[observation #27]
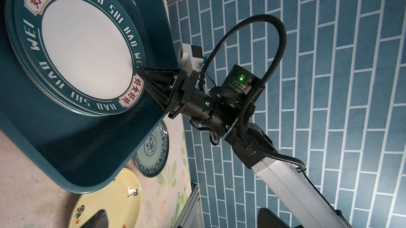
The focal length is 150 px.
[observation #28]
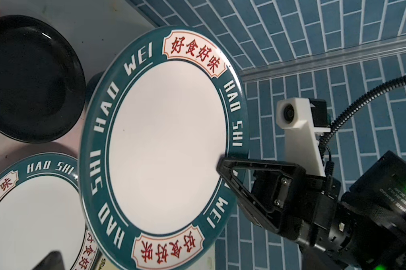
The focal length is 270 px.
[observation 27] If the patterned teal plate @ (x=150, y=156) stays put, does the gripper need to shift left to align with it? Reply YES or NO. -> YES
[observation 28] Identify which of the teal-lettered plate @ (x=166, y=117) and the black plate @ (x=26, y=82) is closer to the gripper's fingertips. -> The teal-lettered plate
